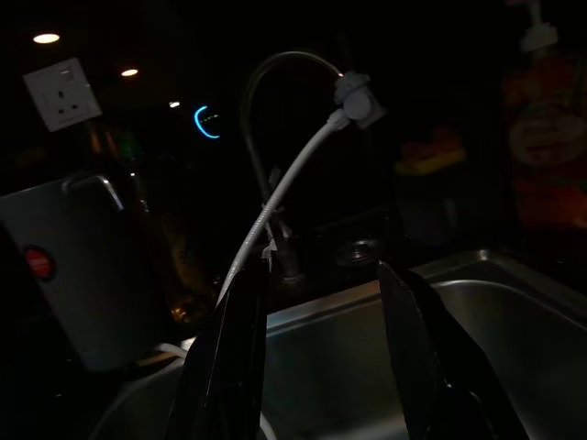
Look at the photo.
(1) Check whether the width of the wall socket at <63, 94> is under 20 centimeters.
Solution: Yep
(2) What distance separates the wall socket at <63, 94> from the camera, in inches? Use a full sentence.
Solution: The wall socket at <63, 94> appears at a camera distance of 19.4 inches.
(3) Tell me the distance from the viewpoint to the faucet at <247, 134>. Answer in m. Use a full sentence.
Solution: The distance between the lens and the faucet at <247, 134> is 0.465 meters.
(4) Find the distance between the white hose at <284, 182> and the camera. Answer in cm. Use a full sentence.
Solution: The white hose at <284, 182> is at a depth of 39.1 centimeters.
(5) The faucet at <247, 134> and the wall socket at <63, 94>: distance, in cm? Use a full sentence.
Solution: The vector from the faucet at <247, 134> to the wall socket at <63, 94> has a length of 25.6 centimeters.
